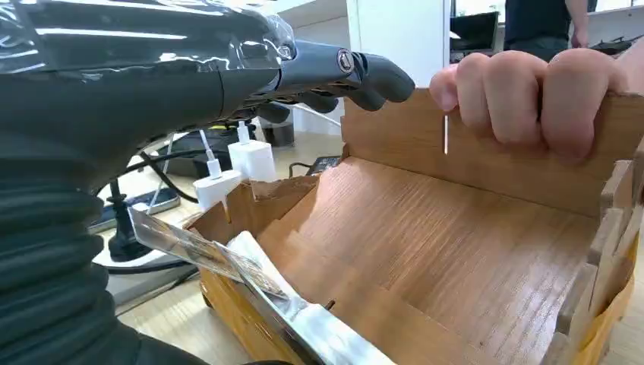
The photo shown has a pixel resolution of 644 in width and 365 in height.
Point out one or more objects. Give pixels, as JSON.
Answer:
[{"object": "card", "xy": [199, 252]}]

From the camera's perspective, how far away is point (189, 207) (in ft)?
1.43
